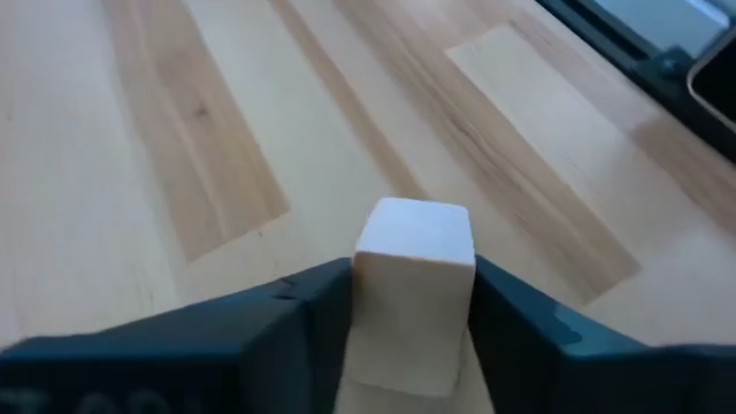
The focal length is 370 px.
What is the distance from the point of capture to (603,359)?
49 mm

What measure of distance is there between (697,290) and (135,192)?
0.613 feet

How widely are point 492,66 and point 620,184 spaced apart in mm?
67

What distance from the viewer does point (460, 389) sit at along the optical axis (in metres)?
0.10

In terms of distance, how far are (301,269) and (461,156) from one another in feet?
0.23

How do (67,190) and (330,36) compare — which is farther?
(330,36)

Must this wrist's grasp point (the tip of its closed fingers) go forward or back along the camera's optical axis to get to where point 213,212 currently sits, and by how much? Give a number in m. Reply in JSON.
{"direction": "forward", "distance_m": 0.020}

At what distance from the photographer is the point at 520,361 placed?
7.0cm

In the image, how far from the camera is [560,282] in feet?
0.37

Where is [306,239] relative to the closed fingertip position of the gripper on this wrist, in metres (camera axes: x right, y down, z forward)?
(-0.032, -0.010, 0.014)

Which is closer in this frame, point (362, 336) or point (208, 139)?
point (362, 336)

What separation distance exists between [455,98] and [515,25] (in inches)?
2.01

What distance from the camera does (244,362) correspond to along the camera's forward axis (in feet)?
0.12

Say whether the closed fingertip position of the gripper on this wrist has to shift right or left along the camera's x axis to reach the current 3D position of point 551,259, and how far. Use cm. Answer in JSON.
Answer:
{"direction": "right", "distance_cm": 4.6}

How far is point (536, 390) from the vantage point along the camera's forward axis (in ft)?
0.21

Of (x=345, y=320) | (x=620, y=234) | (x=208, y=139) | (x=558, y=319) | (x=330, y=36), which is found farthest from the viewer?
(x=330, y=36)

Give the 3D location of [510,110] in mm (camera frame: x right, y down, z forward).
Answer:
(53, -38, 143)

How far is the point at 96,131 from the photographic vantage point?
0.15 m

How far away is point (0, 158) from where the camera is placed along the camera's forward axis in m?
0.14

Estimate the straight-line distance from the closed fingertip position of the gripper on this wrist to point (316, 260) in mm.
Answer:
30

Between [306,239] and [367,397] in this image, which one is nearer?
[367,397]

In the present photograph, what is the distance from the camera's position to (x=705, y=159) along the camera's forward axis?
0.13 meters

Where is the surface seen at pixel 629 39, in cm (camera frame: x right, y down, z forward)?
(10.8, -7.2, 15.4)

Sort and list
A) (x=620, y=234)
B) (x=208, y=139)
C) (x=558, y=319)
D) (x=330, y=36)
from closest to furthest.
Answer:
1. (x=558, y=319)
2. (x=620, y=234)
3. (x=208, y=139)
4. (x=330, y=36)

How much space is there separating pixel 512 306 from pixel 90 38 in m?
0.21

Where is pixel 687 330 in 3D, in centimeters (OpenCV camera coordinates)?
(9.0, 3.4, 10.5)

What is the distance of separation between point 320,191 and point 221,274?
42 mm
